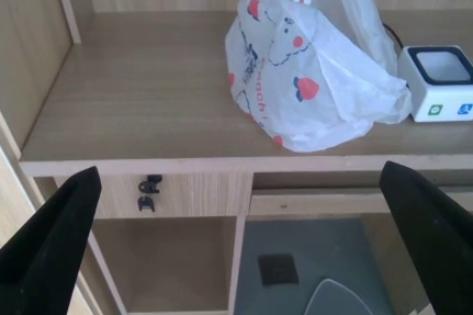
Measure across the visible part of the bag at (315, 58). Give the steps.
Physical span ≈ 24.1 cm
Endpoints: (231, 88), (385, 34)
Span in the image = √((385 − 231)² + (88 − 34)²) = 163 px
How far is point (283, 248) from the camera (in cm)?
114.5
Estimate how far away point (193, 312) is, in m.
0.915
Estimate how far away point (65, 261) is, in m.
0.104
